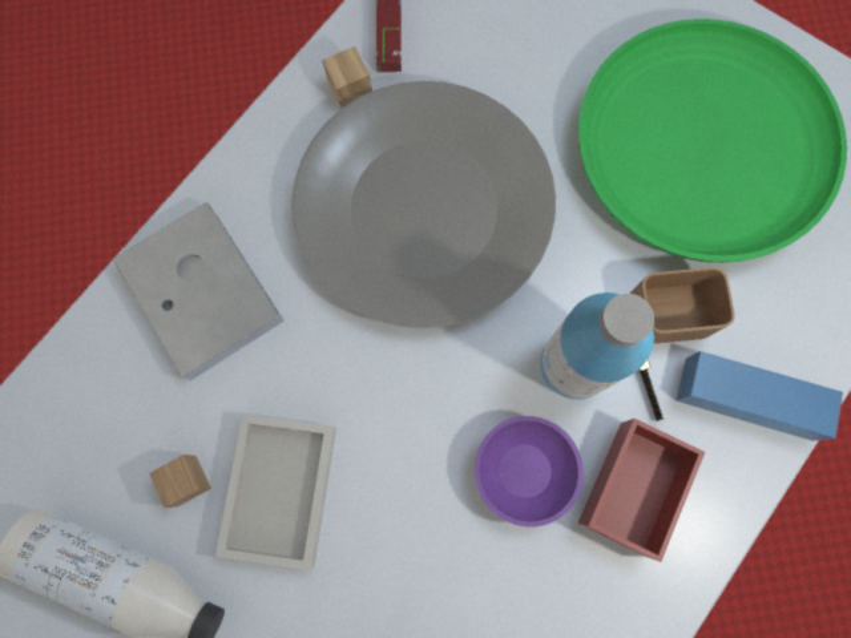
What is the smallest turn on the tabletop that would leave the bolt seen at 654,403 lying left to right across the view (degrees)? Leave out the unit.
75
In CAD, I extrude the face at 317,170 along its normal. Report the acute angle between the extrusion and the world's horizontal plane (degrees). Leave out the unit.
65
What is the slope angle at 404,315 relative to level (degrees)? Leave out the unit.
25
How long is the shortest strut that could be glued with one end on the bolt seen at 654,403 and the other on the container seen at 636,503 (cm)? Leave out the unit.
1.2
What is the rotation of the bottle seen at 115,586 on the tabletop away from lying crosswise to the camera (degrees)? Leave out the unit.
22
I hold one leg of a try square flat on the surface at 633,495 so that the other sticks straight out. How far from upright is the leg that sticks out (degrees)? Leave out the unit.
0
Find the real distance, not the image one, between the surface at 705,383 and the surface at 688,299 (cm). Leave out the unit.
8.2
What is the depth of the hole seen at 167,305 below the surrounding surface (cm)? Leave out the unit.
1.1
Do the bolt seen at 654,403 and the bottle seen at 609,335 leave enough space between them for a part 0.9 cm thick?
yes
